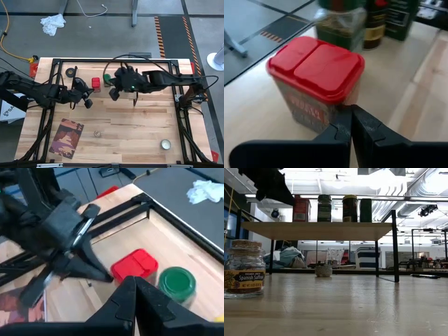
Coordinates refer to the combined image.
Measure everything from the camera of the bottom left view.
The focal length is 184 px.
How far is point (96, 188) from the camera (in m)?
2.26
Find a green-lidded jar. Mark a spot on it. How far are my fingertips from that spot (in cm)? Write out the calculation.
Where the fingertips would meet: pixel (135, 283), depth ≈ 10.9 cm
Green-lidded jar: pixel (177, 281), depth ≈ 22.9 cm
Forward = object depth - fingertip depth = 22.9 - 10.9 = 12.0 cm
Right of the fingertips ≈ 6.4 cm
Down from the fingertips ≈ 1.7 cm
Distance = √(forward² + right² + down²) = √(12.0² + 6.4² + 1.7²) = 13.7 cm
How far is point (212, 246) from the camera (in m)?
0.54
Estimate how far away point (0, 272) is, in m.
0.52
